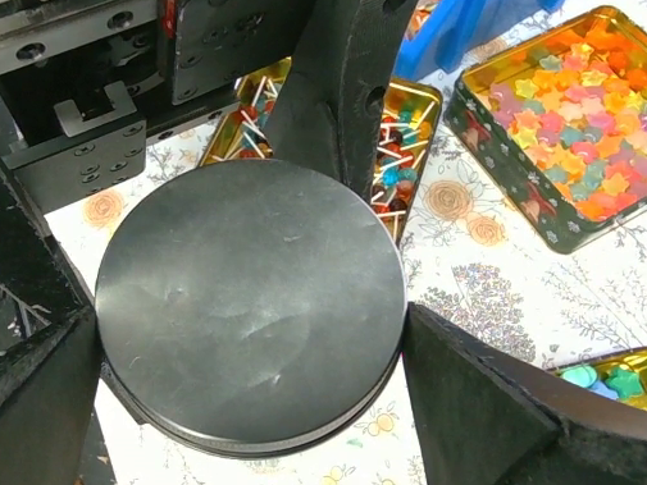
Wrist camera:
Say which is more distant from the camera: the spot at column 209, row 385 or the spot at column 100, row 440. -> spot at column 100, row 440
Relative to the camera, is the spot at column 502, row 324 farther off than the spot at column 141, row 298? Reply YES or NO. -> YES.
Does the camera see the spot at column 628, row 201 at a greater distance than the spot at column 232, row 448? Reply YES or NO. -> YES.
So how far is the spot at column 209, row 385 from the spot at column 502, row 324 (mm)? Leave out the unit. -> 364
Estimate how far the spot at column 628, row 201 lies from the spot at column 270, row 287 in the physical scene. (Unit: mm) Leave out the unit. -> 438
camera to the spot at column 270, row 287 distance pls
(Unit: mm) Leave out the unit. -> 143
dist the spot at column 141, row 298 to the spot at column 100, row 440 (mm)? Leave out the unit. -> 322
